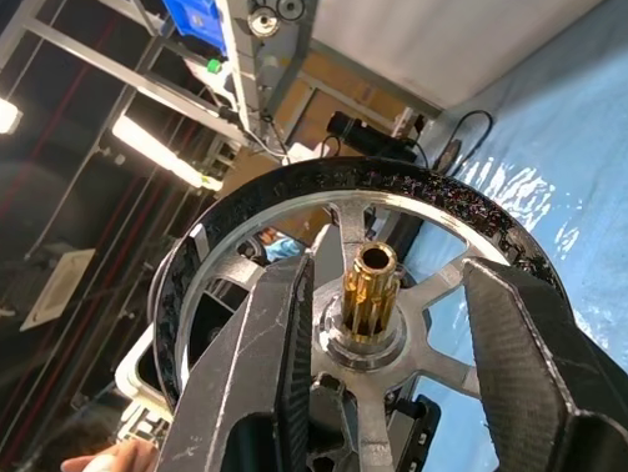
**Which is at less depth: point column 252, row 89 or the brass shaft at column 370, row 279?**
brass shaft at column 370, row 279

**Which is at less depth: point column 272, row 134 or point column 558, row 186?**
point column 558, row 186

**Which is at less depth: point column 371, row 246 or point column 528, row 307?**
point column 528, row 307

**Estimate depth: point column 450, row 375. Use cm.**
11

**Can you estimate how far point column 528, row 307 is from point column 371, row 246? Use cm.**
3

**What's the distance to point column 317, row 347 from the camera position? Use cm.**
11

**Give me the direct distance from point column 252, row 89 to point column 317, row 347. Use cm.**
78

